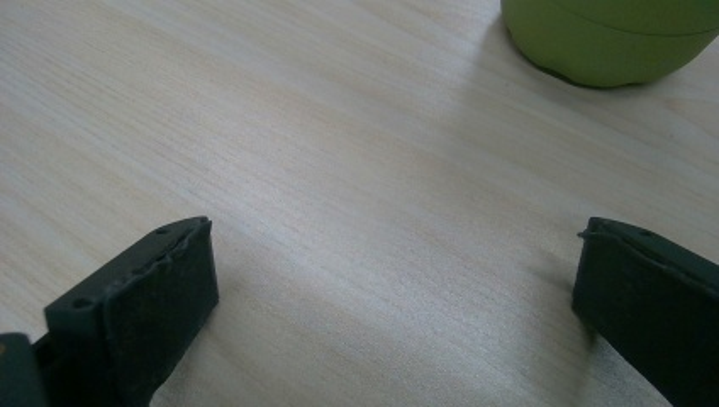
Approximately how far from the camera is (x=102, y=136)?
12.1 cm

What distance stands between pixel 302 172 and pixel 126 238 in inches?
2.14

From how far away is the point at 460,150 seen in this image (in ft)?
0.391

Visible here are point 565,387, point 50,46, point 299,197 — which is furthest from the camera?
point 50,46

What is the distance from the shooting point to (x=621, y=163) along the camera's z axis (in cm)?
11.7

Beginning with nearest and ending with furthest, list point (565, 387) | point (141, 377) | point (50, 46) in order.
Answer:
point (141, 377), point (565, 387), point (50, 46)

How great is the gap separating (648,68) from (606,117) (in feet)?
0.058

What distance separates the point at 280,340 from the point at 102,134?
0.091 metres

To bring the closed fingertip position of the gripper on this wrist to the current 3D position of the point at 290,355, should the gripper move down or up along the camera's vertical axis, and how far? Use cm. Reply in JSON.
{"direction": "down", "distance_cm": 3.0}

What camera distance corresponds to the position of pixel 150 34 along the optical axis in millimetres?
141

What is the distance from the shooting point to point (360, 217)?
0.109 m

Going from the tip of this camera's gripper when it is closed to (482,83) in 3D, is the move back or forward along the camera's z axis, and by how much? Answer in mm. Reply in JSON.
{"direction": "forward", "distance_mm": 19}

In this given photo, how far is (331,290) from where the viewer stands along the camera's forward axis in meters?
0.100

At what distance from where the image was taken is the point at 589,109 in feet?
0.415

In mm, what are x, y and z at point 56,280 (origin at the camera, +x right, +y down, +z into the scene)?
(-82, 21, 100)

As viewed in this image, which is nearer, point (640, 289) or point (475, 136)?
point (640, 289)

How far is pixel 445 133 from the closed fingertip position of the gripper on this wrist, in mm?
39

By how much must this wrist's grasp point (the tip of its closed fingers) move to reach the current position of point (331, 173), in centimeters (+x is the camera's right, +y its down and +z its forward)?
(-1.7, -1.8, 0.3)

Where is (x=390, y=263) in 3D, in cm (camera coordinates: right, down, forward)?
(0.9, 1.6, 10.3)

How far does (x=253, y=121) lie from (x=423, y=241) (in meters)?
0.069

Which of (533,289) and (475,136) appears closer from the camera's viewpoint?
(533,289)

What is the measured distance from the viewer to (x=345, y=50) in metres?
0.138

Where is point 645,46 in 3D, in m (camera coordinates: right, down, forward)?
(0.084, -0.046, 0.107)

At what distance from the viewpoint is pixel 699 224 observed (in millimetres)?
109

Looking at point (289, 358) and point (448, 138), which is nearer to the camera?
point (289, 358)

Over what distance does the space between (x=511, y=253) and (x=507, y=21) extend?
85 mm

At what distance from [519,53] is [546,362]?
0.352 ft
